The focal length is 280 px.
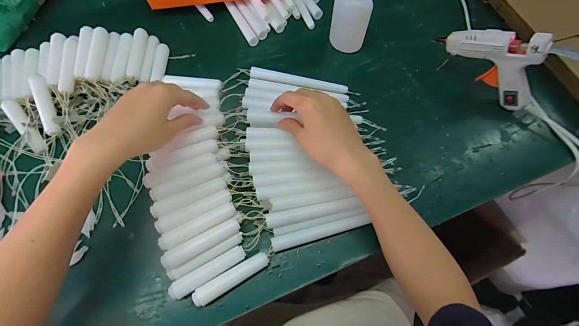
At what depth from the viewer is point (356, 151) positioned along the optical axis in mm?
290

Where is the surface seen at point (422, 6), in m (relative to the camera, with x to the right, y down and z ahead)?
(0.233, -0.274, 0.491)

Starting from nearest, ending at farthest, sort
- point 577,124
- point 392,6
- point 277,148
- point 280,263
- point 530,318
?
point 280,263
point 277,148
point 577,124
point 392,6
point 530,318

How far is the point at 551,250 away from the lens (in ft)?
2.288

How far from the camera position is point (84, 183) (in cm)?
26.0

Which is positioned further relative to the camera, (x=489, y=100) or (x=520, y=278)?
(x=520, y=278)

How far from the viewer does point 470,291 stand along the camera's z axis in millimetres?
284

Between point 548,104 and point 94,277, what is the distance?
70.3 centimetres

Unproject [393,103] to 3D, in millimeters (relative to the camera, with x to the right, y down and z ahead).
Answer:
(156, -90, 419)

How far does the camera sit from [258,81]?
1.402 ft

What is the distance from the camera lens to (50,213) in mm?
246

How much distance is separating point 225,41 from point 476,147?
0.424 metres

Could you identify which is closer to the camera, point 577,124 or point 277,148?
point 277,148

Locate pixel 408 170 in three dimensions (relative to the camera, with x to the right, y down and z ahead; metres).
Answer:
(0.159, 0.010, 0.374)

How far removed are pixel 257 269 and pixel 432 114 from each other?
328 mm

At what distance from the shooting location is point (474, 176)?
0.363 metres

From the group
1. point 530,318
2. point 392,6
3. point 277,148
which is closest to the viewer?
point 277,148

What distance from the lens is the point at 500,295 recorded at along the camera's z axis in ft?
3.033

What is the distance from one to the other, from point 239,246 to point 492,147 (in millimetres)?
366

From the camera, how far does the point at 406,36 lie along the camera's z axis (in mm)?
472

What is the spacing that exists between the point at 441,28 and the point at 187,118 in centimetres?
43.3

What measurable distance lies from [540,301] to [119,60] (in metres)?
1.202

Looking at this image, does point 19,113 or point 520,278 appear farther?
point 520,278
